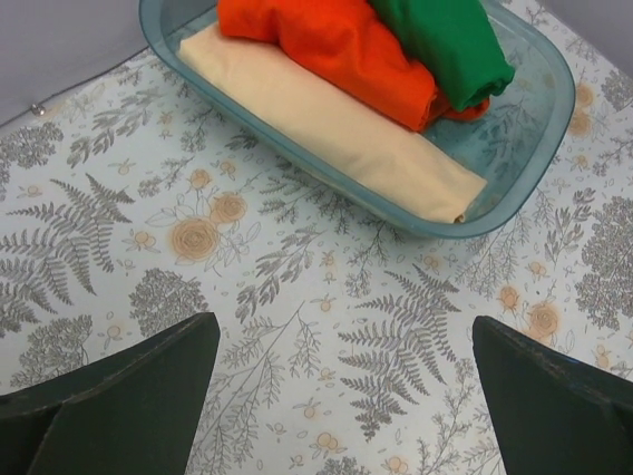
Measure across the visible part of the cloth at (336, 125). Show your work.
Physical span ≈ 27.2 cm
Opposite edges: (190, 36), (467, 206)
Span in the image = √((467 - 190)² + (206 - 36)²) = 325 px
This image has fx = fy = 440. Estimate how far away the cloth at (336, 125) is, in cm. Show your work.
Depth = focal length · physical span / span in the image = 440 · 27.2 / 325 = 36.8 cm
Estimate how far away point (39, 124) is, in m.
0.39
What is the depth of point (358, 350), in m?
0.37
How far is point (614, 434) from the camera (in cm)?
7.1
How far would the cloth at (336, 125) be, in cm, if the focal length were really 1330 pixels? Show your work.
Depth = focal length · physical span / span in the image = 1330 · 27.2 / 325 = 111.3 cm
